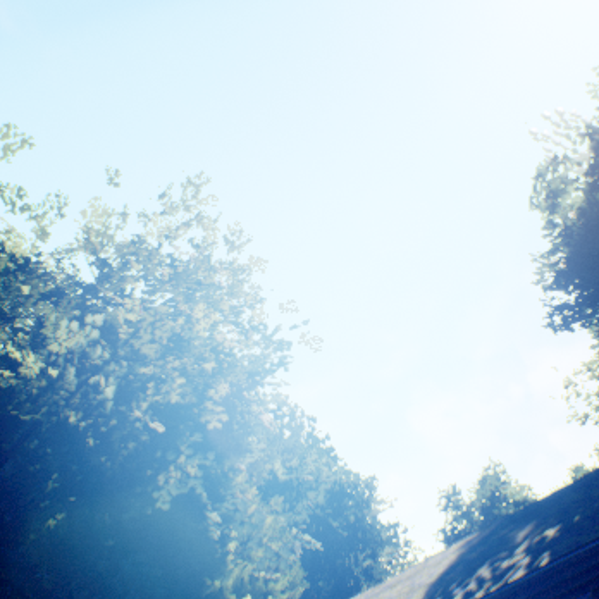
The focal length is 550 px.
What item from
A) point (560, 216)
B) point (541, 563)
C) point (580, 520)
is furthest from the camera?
point (560, 216)

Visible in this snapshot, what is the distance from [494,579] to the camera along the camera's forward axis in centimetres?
1392

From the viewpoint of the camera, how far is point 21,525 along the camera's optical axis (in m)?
15.8

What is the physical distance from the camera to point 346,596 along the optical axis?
119 ft

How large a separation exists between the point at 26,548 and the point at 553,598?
48.0 ft

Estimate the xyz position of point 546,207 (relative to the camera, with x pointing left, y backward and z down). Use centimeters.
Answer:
(-1674, -3614, -619)

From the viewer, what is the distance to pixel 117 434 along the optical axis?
42.4 ft

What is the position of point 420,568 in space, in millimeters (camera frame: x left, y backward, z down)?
(-4393, -19322, 9646)

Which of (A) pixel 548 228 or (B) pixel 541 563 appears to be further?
(A) pixel 548 228

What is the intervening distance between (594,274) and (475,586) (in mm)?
20442

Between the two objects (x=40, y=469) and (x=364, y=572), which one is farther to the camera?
(x=364, y=572)

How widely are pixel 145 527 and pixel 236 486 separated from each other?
3.60 meters

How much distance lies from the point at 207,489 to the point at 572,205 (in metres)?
31.5

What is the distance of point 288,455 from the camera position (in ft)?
96.2

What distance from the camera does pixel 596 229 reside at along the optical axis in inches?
1156

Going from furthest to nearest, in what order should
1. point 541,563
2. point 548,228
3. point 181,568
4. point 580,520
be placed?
point 548,228
point 181,568
point 580,520
point 541,563

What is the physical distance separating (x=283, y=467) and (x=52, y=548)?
49.5 ft

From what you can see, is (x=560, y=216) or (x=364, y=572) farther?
(x=560, y=216)

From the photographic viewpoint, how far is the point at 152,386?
51.7 feet

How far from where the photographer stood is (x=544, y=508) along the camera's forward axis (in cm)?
1756

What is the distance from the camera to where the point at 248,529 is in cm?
1934

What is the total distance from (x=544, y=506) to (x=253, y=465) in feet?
36.5

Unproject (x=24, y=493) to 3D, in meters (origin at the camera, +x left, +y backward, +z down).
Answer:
(7.46, -15.58, 5.32)
